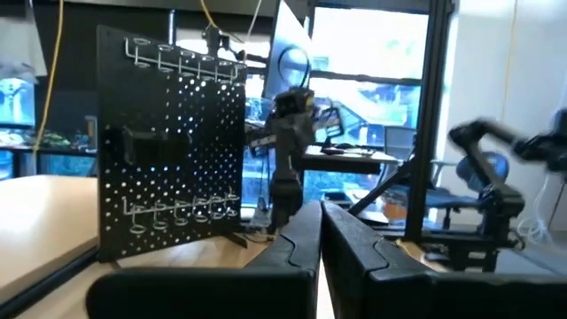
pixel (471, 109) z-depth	2.99 m
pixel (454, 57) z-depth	3.00 m
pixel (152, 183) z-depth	0.54 m
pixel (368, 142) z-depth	3.53 m
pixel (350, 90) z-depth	3.49 m
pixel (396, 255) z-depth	0.06 m
